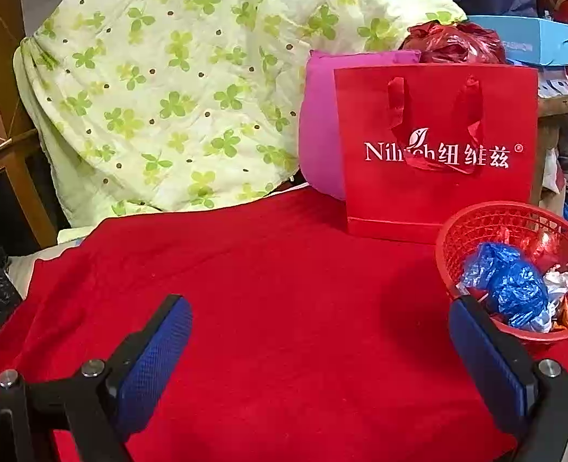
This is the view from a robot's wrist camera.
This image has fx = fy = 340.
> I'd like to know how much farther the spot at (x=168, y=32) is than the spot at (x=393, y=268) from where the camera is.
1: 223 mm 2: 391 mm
2: 391 mm
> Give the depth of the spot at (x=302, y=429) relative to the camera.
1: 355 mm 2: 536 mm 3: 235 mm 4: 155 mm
1: 355 mm
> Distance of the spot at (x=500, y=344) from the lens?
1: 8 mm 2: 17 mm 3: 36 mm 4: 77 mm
4: 77 mm
